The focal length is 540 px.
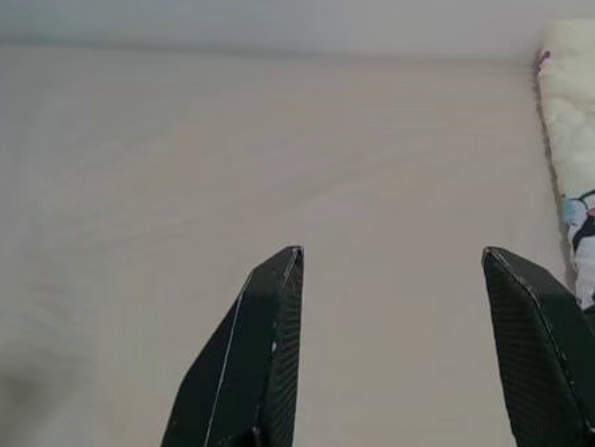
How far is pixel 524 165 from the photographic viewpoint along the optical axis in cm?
66.2

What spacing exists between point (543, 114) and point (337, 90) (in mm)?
303

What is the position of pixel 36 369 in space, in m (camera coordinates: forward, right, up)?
(0.500, -0.221, -0.124)

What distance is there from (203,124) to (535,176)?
18.22 inches

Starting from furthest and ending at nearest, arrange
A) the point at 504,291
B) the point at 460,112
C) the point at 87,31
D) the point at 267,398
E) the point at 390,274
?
the point at 87,31 > the point at 460,112 > the point at 390,274 > the point at 504,291 > the point at 267,398

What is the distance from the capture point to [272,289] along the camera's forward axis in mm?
90

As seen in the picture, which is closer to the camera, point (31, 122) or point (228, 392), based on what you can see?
point (228, 392)

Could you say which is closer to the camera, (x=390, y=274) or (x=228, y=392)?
(x=228, y=392)

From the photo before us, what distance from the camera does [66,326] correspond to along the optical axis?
1.739 ft

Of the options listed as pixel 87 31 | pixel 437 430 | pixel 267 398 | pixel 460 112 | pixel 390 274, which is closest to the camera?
pixel 267 398

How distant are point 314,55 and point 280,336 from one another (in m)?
0.877

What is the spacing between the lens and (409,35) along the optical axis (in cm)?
85.5

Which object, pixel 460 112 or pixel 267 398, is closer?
pixel 267 398

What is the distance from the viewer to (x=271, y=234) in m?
0.603

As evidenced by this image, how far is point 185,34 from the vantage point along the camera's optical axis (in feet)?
3.069

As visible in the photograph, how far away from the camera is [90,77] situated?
89.9 cm

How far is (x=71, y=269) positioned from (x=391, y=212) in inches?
13.43

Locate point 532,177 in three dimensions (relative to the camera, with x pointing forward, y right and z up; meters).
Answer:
(0.644, 0.286, 0.055)

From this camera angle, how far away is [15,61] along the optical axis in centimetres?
95.3

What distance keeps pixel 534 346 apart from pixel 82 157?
0.770 m

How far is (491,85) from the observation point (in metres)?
0.811

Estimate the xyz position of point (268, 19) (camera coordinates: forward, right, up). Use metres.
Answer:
(0.888, -0.047, 0.333)

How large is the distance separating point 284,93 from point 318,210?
278mm
